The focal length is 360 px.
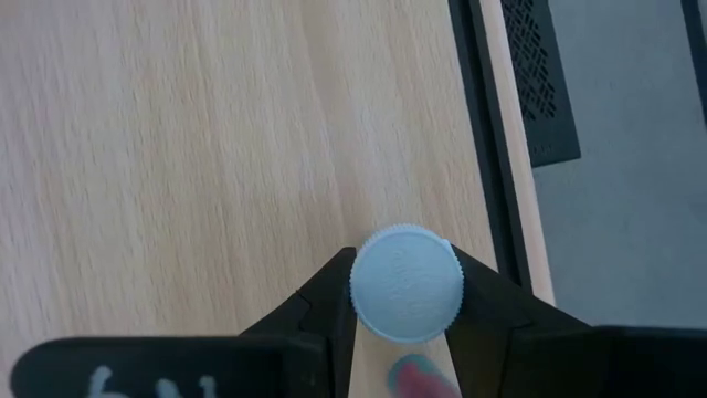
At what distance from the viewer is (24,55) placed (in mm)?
132

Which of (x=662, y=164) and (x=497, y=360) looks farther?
(x=662, y=164)

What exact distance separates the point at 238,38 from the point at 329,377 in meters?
0.132

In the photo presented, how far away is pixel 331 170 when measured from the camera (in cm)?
14.8

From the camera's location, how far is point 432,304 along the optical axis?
0.269ft

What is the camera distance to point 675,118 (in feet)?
4.122

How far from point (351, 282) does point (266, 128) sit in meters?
0.086

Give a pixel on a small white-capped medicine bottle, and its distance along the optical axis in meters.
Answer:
(408,283), 0.082 meters

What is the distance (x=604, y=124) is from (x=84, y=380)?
148.1 cm

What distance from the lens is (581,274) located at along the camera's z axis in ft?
3.778

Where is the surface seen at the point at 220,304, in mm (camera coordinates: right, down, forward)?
(-53, 40, 138)

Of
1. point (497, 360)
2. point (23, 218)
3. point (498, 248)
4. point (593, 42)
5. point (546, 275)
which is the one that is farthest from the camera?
point (593, 42)

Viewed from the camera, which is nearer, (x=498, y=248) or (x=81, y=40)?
(x=81, y=40)

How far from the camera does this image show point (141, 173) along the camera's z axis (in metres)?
0.137

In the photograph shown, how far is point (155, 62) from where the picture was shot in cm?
13.9

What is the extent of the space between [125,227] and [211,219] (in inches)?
1.24

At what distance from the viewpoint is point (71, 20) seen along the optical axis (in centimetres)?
13.5

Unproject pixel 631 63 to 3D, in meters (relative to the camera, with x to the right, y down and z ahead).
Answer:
(0.957, -0.480, 1.240)
